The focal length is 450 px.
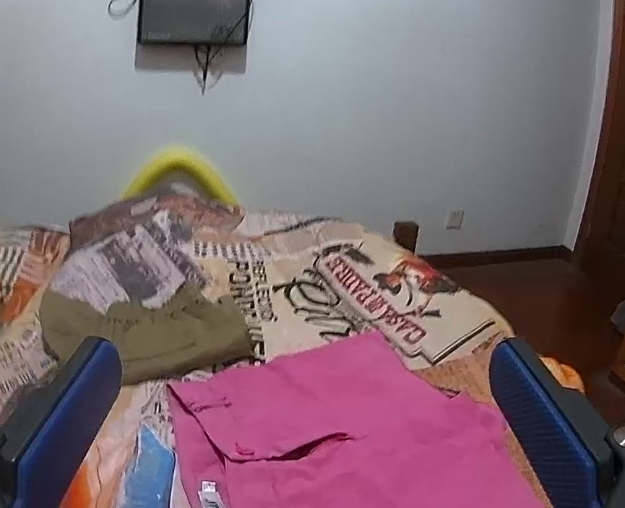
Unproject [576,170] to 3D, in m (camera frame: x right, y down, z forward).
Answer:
(1.525, -0.450, 2.200)

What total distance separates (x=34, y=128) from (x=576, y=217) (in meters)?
2.767

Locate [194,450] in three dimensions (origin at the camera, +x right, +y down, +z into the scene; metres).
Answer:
(-0.113, 0.192, 0.390)

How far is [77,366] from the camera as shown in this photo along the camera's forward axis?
9.6cm

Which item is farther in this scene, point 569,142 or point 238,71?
point 569,142

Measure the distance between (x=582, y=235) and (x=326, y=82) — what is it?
5.595 feet

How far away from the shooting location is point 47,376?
0.512m

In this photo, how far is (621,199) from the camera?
1912 mm

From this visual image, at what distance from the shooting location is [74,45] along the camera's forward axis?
4.416 feet

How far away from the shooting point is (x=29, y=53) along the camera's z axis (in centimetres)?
130.0

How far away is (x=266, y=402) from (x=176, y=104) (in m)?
1.357

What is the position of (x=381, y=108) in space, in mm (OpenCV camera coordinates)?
(288, -599, 1762)

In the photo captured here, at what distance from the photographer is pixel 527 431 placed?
0.094 meters

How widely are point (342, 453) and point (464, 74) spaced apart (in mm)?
1818

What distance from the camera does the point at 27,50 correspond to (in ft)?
4.242

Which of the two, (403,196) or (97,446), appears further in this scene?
(403,196)

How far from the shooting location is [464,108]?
1861 mm

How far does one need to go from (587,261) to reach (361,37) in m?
1.740

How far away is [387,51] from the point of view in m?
1.662

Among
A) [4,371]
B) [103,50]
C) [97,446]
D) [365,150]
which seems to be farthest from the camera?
[365,150]

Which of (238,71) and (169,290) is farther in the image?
(238,71)

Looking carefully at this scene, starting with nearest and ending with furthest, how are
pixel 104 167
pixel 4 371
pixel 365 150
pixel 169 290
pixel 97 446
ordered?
pixel 97 446 → pixel 4 371 → pixel 169 290 → pixel 104 167 → pixel 365 150

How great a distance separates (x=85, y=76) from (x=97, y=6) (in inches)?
10.81
